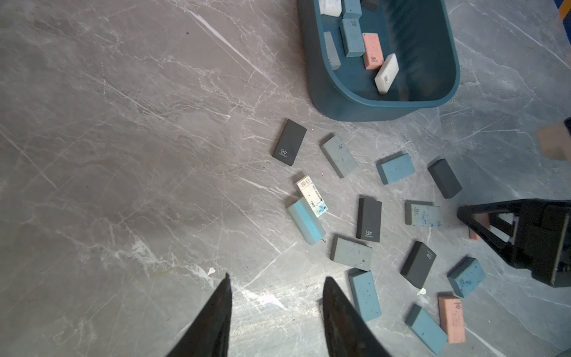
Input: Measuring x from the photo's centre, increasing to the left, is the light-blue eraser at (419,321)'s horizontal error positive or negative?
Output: negative
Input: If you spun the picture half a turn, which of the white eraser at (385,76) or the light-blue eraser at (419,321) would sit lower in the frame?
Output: the white eraser
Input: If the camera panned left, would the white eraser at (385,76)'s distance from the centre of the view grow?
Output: yes
